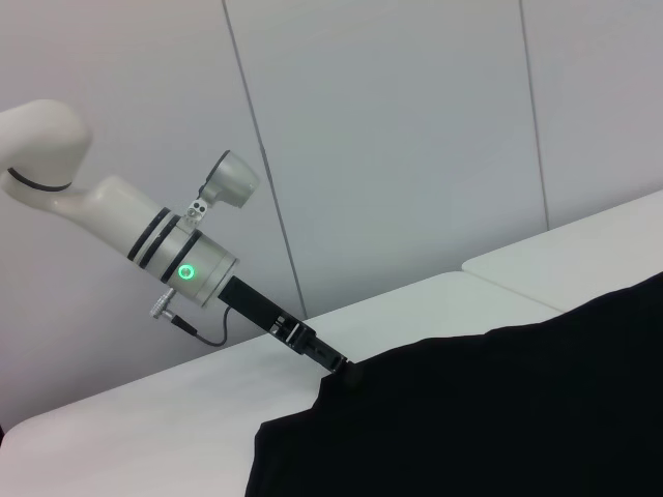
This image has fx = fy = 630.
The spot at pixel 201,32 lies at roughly 752 mm from the camera.
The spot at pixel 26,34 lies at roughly 703 mm from the camera.
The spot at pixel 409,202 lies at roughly 888 mm from the camera.
